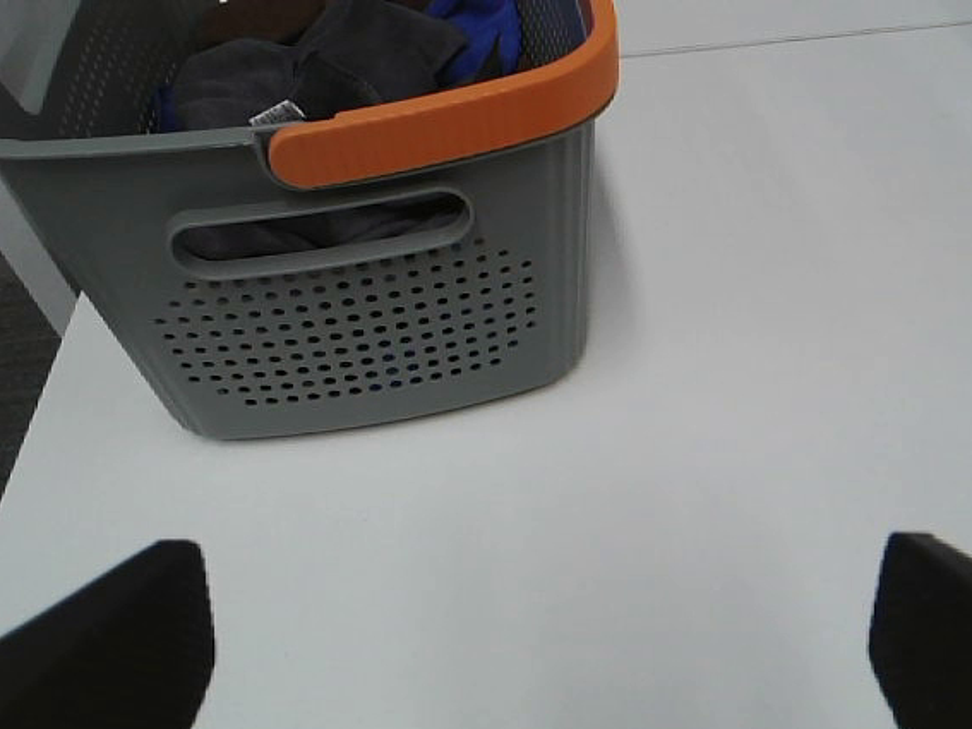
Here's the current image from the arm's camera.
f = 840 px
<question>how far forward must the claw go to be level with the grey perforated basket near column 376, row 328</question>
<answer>About 27.7 cm</answer>
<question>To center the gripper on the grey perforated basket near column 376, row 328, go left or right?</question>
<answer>Left</answer>
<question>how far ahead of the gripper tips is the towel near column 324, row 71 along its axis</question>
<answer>About 42.3 cm</answer>
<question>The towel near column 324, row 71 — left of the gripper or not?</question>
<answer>Yes</answer>
